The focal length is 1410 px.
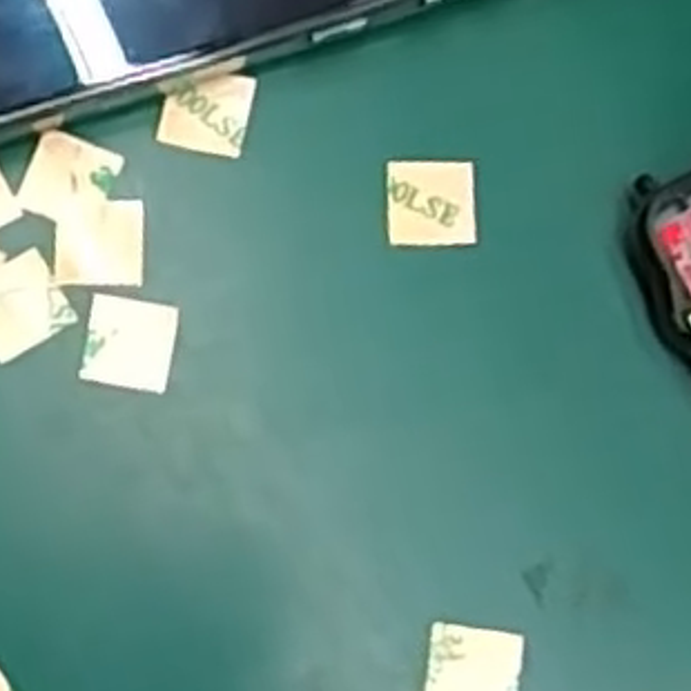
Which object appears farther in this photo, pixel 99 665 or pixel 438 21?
pixel 438 21

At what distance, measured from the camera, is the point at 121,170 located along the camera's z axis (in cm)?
24.8

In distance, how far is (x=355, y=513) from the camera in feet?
0.798

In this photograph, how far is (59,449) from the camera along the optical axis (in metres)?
0.239

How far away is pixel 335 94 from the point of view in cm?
25.4

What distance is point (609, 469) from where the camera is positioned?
0.250 metres

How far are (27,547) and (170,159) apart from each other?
7.2 cm

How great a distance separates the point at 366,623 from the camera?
0.787ft

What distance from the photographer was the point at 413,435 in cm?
24.7

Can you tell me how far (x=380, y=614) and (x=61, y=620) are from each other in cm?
5.3

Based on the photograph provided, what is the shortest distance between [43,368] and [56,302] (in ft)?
0.039

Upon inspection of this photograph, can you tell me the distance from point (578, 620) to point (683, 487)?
30 millimetres

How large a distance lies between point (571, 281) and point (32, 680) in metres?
0.115

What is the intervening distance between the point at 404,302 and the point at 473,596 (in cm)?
5.2

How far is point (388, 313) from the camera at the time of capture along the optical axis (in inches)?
9.83

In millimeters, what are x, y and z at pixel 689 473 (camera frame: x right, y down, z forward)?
(59, 22, 251)

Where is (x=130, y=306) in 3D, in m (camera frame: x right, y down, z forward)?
(-0.037, -0.007, 0.244)

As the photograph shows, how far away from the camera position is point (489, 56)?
0.256 meters

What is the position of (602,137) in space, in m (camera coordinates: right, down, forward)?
(0.045, -0.037, 0.254)
